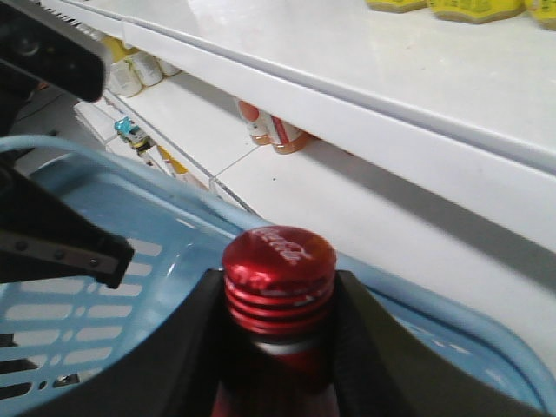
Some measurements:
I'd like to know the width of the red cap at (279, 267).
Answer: 2.5cm.
